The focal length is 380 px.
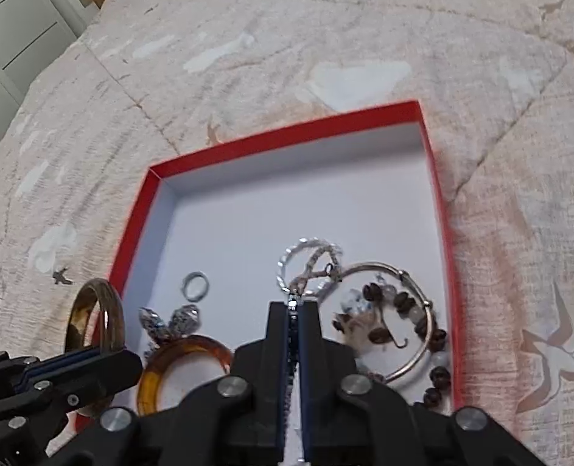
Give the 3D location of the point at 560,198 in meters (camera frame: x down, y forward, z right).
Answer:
(-0.016, 0.158, 0.144)

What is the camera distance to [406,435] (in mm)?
63

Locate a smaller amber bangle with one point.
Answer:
[153, 380]

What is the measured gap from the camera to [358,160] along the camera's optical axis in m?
0.238

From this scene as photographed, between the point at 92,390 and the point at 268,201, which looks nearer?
the point at 92,390

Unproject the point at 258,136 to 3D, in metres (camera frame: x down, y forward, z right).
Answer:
(-0.064, 0.242, -0.019)

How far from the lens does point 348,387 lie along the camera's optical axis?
0.079m

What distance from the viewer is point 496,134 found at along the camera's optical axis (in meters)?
0.206

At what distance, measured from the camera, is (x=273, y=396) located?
8.1 cm

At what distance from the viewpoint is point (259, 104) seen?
338 millimetres

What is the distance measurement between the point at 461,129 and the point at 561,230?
10.1 centimetres

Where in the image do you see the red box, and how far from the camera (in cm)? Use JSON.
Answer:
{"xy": [442, 225], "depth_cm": 16.3}

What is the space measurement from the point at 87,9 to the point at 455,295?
2.208 metres

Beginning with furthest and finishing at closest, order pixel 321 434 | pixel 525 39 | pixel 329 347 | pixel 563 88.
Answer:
pixel 525 39 > pixel 563 88 > pixel 329 347 > pixel 321 434

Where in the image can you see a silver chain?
[311, 267]

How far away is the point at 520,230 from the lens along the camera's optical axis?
161 millimetres

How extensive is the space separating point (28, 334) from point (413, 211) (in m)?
0.351

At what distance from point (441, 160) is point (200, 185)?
0.575 feet

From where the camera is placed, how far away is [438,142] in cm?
22.3
